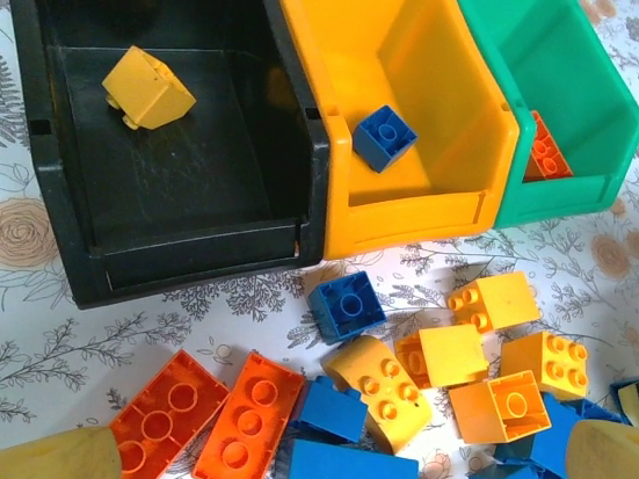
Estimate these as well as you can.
In standard pixel coordinates, does the yellow brick near (147, 88) have a smaller x-coordinate than the loose legos? Format: JSON
Answer: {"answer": "yes"}
To bring the loose legos to the middle of the view, should the image content be dragged right or left? Format: JSON
Answer: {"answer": "left"}
Which way should I push the red-orange brick near (544, 153) to get it farther from the yellow brick near (147, 88): left or right, from the camera's view? Format: JSON
Answer: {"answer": "right"}
Trimming the image from the bottom edge upward, which of the loose bricks or the yellow brick near (147, 88) stays visible longer? Format: JSON
Answer: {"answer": "the yellow brick"}
A horizontal line sweeps down the photo from the top edge. Which of the yellow brick near (147, 88) or the loose bricks does it touch first? Format: JSON
Answer: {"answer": "the yellow brick"}
